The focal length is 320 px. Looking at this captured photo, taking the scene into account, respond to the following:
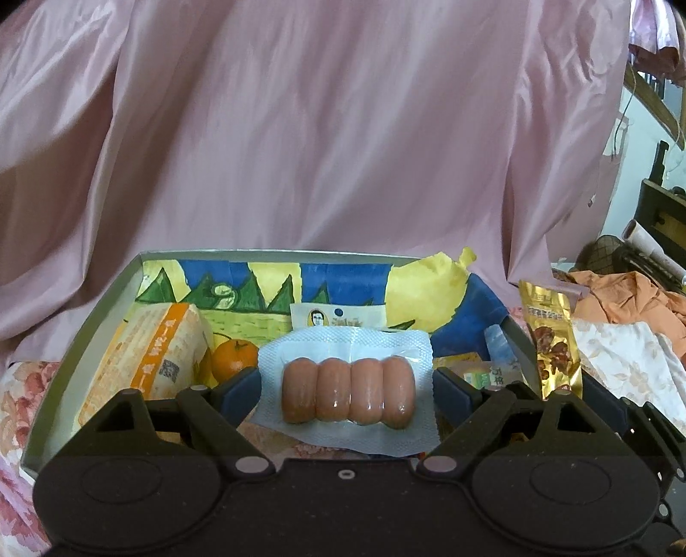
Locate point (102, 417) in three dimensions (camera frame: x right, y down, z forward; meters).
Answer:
(-0.070, 0.035, 0.067)

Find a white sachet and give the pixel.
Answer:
[325,318]

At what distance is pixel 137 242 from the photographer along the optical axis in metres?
0.303

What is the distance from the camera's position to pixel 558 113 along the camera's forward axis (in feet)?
1.224

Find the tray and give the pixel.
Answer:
(60, 377)

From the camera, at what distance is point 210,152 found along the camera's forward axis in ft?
1.012

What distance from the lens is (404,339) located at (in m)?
0.161

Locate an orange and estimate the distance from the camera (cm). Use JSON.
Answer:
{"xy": [233, 358], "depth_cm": 19.4}

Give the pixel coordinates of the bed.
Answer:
(22, 410)

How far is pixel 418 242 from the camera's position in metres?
0.450

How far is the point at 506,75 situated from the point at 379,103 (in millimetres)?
243

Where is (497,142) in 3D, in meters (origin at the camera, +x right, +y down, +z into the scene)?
(0.239, -0.242, 0.425)

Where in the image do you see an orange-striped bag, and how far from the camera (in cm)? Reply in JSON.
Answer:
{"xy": [150, 360], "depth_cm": 14.3}

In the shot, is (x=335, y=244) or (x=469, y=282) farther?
(x=335, y=244)

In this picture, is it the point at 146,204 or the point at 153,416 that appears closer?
the point at 153,416

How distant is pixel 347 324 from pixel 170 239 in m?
0.229

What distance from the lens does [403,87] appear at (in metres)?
0.283

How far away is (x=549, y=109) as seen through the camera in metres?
0.382

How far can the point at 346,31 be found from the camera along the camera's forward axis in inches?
10.06

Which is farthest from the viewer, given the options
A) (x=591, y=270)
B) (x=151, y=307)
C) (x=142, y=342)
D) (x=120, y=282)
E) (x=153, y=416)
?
(x=591, y=270)

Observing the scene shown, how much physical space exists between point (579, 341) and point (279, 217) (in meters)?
0.424

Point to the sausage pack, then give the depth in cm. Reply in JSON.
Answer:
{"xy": [348, 388], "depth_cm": 13.8}

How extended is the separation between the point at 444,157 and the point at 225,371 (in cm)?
35.6
